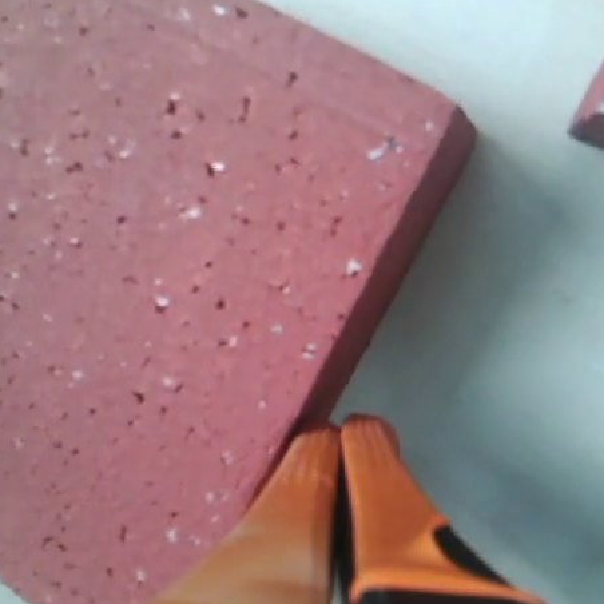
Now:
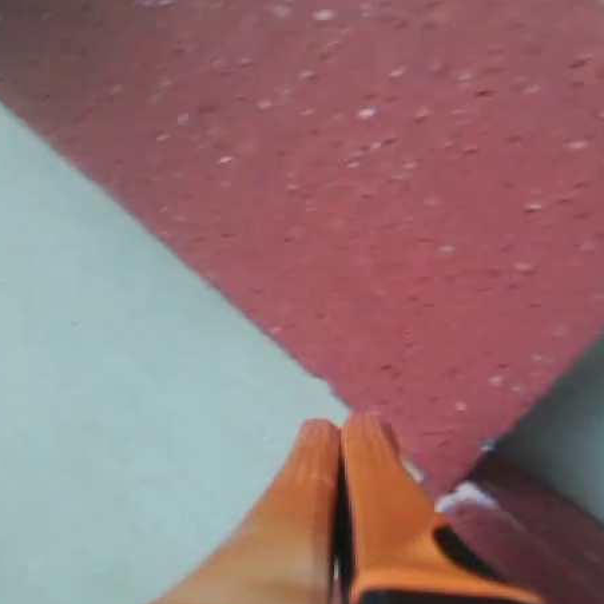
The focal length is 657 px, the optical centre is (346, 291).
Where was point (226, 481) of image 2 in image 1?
out of view
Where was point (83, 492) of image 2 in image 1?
out of view
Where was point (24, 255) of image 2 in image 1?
out of view
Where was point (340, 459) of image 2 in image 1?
on the gripper
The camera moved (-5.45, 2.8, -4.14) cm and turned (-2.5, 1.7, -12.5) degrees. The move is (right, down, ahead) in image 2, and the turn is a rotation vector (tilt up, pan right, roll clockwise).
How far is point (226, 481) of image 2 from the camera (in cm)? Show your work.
In image 1: out of view, so can't triangulate
Estimated depth ≈ 23.4 cm
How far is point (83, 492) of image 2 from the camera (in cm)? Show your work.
In image 1: out of view, so can't triangulate
Estimated depth ≈ 25.2 cm
